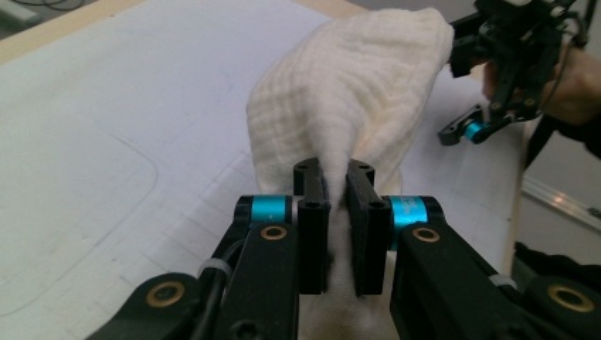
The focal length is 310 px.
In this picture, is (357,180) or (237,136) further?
(237,136)

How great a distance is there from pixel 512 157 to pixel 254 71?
0.985 feet

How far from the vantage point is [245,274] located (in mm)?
57

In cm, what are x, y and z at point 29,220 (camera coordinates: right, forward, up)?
(-20.0, 22.4, -3.7)

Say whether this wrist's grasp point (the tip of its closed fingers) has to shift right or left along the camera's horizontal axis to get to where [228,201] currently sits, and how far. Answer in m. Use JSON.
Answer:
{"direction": "left", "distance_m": 0.069}

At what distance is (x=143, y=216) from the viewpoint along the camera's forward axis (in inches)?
9.36

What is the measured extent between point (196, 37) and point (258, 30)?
81 mm

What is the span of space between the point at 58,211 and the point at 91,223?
0.027 metres

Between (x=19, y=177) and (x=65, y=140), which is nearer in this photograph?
(x=19, y=177)

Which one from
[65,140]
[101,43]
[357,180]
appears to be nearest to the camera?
[357,180]

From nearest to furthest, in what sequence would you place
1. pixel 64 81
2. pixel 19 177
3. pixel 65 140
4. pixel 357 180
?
pixel 357 180, pixel 19 177, pixel 65 140, pixel 64 81

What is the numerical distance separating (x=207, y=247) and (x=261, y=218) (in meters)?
0.164

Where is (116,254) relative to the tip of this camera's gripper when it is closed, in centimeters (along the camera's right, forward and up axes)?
(-14.1, 10.5, -5.3)

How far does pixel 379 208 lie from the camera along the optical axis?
78mm

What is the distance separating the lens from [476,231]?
26.9 centimetres

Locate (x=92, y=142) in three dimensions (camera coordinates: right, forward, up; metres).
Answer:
(-0.184, 0.271, 0.024)

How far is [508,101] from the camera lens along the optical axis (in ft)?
0.834

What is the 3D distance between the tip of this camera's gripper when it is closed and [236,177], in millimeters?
169

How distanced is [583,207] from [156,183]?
1.238m

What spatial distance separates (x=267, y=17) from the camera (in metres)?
0.426

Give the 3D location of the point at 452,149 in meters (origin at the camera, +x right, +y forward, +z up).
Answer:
(0.161, 0.325, 0.022)

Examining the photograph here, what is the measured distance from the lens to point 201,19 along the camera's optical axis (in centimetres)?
40.4

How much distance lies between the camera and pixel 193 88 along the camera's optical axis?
32.6 centimetres

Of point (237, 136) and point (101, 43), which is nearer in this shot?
point (237, 136)

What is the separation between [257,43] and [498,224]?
33.3cm

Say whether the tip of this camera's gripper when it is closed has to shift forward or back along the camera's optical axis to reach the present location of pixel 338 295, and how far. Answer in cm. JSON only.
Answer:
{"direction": "back", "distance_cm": 2.6}

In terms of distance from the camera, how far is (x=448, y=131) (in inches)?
11.10
